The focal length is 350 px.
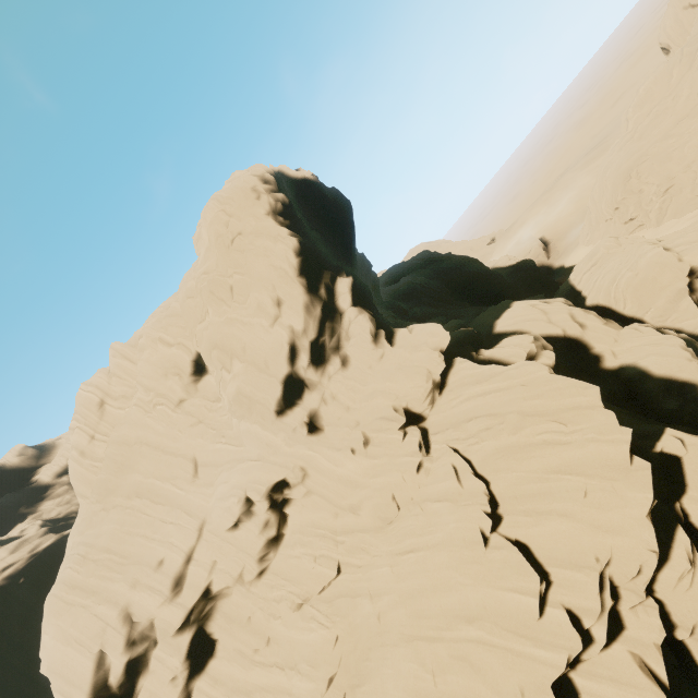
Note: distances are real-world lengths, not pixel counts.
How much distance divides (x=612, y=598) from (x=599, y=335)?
19047 millimetres

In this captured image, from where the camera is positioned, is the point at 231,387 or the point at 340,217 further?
the point at 340,217

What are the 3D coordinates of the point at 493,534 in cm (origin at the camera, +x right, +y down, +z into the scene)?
(622, 801, 1503)

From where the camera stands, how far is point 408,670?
579 inches

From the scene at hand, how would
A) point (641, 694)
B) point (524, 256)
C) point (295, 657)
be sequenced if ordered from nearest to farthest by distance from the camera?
1. point (641, 694)
2. point (295, 657)
3. point (524, 256)

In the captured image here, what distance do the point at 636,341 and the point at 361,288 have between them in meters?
20.0

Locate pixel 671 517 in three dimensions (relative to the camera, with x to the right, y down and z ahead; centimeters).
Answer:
(1285, 672, 1391)

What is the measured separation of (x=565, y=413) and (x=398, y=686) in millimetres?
13737

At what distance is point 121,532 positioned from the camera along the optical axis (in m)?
24.8

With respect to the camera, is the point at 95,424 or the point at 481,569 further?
the point at 95,424

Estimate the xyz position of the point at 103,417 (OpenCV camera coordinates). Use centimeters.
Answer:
(-2332, 646, 3309)

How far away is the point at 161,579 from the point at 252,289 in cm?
1962

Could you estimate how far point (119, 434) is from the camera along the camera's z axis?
30234mm

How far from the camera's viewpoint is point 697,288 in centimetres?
3050

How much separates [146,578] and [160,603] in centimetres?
180

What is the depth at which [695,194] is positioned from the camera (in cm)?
4675

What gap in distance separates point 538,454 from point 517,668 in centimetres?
788

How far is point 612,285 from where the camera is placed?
110ft

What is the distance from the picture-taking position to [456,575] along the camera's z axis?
1489 centimetres

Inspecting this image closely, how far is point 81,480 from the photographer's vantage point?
32125 mm

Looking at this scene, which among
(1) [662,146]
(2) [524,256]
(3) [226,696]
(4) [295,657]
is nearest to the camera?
(4) [295,657]

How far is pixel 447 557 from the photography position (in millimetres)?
15414
